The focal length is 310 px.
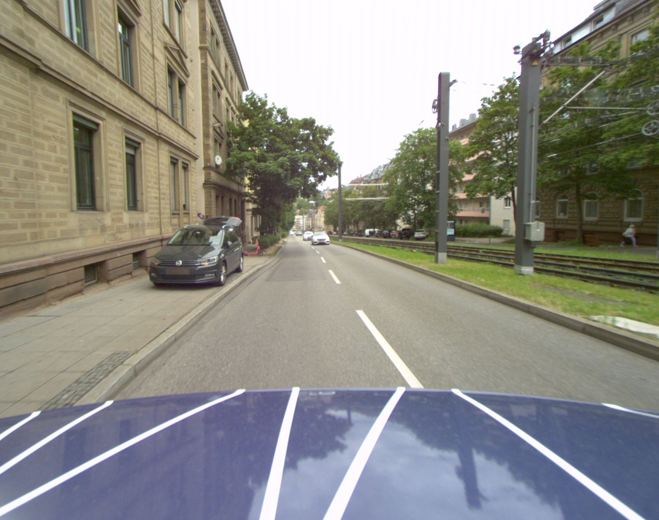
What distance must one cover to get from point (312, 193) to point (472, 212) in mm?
35428

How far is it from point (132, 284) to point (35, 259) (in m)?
3.54

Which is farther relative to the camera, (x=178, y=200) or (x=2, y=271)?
(x=178, y=200)

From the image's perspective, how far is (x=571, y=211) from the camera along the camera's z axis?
2866 centimetres

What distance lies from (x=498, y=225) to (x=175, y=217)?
39045 mm

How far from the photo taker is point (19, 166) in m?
4.62

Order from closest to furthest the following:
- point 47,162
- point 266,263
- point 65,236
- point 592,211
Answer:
1. point 47,162
2. point 65,236
3. point 266,263
4. point 592,211

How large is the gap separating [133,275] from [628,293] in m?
12.9

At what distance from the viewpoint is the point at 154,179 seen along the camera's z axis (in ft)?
32.4

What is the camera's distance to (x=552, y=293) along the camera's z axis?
26.2 feet

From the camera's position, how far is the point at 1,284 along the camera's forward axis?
4.32 m

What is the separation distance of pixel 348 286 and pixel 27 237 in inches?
303

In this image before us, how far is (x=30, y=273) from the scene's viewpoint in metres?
4.82

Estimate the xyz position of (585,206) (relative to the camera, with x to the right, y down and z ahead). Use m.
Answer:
(20.55, -4.54, 27.59)

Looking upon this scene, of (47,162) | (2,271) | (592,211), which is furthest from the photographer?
(592,211)

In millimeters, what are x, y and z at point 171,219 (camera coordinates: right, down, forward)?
(-6238, -1581, 11453)

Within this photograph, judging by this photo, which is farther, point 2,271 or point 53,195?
point 53,195

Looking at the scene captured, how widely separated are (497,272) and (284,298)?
793cm

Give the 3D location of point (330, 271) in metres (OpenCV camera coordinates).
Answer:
(-0.07, 0.45, 13.17)

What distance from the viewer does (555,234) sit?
100 feet

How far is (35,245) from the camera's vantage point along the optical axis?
5.10 metres

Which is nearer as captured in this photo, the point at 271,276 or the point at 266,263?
the point at 271,276

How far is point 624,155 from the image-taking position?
16.9 metres
